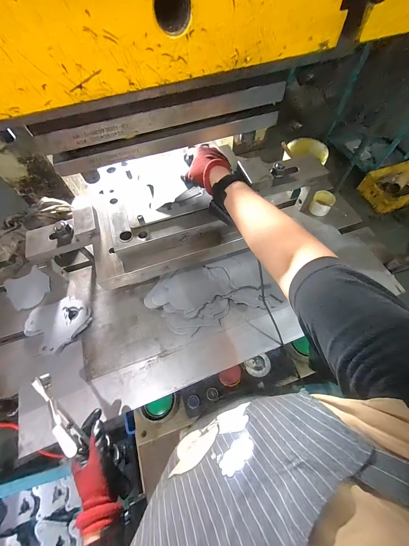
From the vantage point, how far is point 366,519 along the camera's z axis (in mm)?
148

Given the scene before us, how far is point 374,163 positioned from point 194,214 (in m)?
2.114

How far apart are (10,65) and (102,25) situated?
0.063m

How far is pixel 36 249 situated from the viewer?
547 mm

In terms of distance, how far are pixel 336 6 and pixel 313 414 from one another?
13.55 inches

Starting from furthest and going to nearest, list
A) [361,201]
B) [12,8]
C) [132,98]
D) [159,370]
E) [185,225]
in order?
1. [361,201]
2. [159,370]
3. [185,225]
4. [132,98]
5. [12,8]

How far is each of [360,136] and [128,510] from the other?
2.511 metres

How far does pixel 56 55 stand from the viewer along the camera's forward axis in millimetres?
143

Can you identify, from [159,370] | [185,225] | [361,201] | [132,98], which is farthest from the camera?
[361,201]

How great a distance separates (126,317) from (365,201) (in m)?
2.148

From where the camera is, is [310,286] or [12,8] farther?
[310,286]

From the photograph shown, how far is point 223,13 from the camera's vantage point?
15.3 cm

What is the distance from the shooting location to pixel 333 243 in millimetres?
700

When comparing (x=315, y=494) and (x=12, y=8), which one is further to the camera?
(x=315, y=494)

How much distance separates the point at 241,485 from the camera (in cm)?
21.7

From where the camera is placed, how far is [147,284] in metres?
0.641

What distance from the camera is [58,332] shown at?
1.892ft

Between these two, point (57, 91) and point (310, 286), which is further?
point (310, 286)

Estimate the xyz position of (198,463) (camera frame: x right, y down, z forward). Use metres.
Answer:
(-0.007, 0.221, 0.261)

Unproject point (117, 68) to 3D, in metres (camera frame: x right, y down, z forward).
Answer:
(-0.061, -0.143, 0.159)

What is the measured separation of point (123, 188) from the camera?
0.548 meters

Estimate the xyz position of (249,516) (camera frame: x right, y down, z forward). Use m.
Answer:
(0.039, 0.210, 0.194)

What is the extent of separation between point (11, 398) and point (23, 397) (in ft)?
0.166
